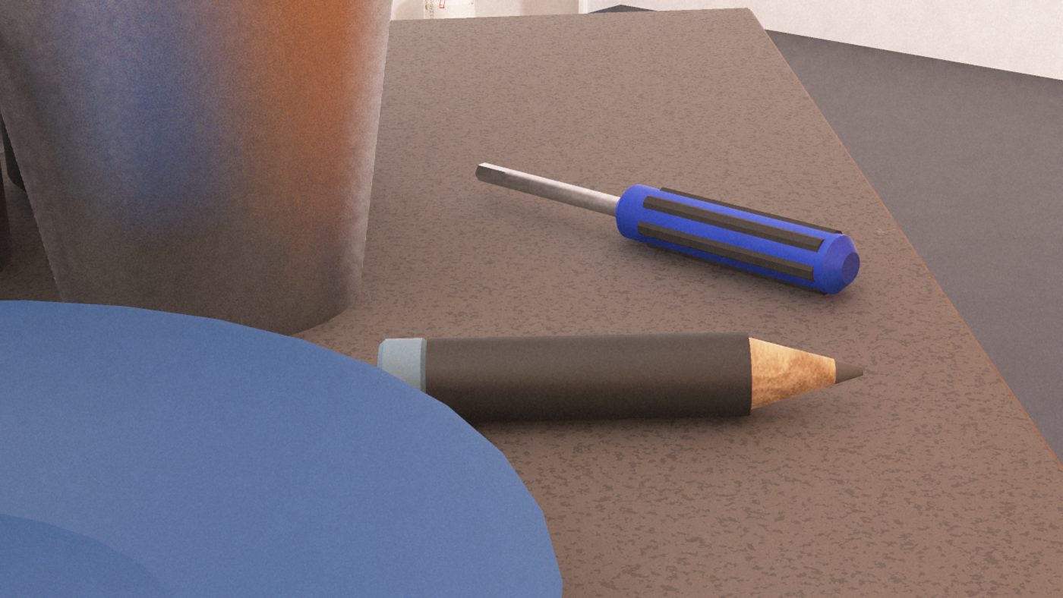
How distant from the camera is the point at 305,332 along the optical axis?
1.242ft

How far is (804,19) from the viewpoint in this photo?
3.95 meters

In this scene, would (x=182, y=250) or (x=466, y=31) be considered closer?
(x=182, y=250)

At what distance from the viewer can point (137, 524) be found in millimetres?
289

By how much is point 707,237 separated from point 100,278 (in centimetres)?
13.1

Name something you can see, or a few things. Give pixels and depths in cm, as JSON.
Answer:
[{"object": "marker", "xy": [608, 374], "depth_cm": 32.6}]

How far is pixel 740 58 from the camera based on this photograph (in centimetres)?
58.6

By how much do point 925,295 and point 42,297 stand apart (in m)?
0.19

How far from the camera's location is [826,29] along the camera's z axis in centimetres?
391.8

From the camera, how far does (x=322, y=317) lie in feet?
1.25

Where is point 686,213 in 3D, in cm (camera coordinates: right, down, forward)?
(3.5, -1.9, 40.6)

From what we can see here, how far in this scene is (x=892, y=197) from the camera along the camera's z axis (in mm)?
2908

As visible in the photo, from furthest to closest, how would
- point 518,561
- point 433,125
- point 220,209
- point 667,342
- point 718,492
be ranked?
1. point 433,125
2. point 220,209
3. point 667,342
4. point 718,492
5. point 518,561

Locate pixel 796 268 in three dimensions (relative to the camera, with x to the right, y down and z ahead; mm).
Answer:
(56, -7, 386)

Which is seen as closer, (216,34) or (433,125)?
(216,34)

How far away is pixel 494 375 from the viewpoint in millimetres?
326

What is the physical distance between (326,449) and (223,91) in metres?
0.09
